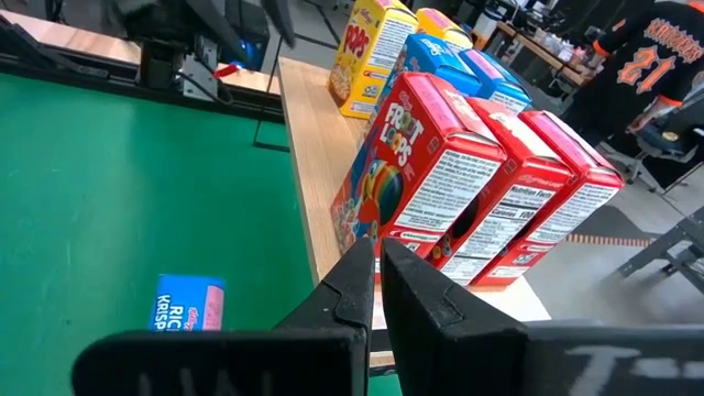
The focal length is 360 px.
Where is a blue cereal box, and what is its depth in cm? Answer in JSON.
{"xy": [187, 311], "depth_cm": 20.8}
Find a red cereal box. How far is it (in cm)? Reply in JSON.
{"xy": [431, 155], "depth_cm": 17.5}
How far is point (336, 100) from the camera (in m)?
0.43
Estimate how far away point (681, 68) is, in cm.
216.0
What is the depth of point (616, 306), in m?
2.01
